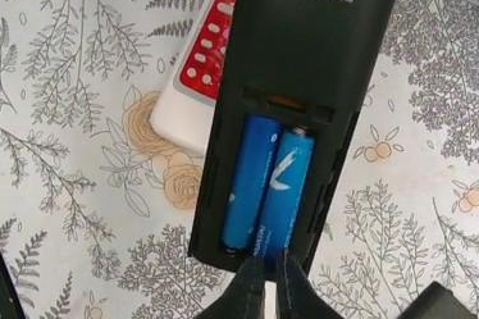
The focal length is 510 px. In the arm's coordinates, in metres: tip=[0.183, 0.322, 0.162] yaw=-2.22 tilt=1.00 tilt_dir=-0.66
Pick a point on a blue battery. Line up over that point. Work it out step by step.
Blue battery: pixel (259, 144)
Going straight down, the gripper lands at: (270, 267)
Offset right in the image ~ -0.003 m
Offset up in the image ~ 0.034 m
Image right, in the arm's axes = (cos(yaw), sin(yaw)) = (cos(-2.22), sin(-2.22)) = (-0.605, -0.797)
Image up, in the arm's axes = (-sin(yaw), cos(yaw)) = (0.797, -0.605)
Move = offset right * image right + offset up * image up = -0.003 * (-0.605, -0.797) + 0.034 * (0.797, -0.605) = (0.029, -0.018) m
New position = tip + move = (0.183, 0.322) + (0.029, -0.018) = (0.212, 0.304) m
Distance to move = sqrt(0.029**2 + (-0.018)**2) = 0.034 m
Lined up already (within 0.02 m)? 0.034 >= 0.02, so no
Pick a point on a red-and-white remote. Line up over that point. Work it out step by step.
Red-and-white remote: pixel (182, 113)
Going straight down, the gripper lands at: (270, 267)
Offset right in the image ~ -0.050 m
Offset up in the image ~ 0.085 m
Image right, in the arm's axes = (cos(yaw), sin(yaw)) = (cos(-2.22), sin(-2.22)) = (-0.605, -0.797)
Image up, in the arm's axes = (-sin(yaw), cos(yaw)) = (0.797, -0.605)
Move = offset right * image right + offset up * image up = -0.050 * (-0.605, -0.797) + 0.085 * (0.797, -0.605) = (0.098, -0.012) m
New position = tip + move = (0.183, 0.322) + (0.098, -0.012) = (0.281, 0.310) m
Distance to move = sqrt(0.098**2 + (-0.012)**2) = 0.099 m
Lined up already (within 0.02 m)? 0.099 >= 0.02, so no
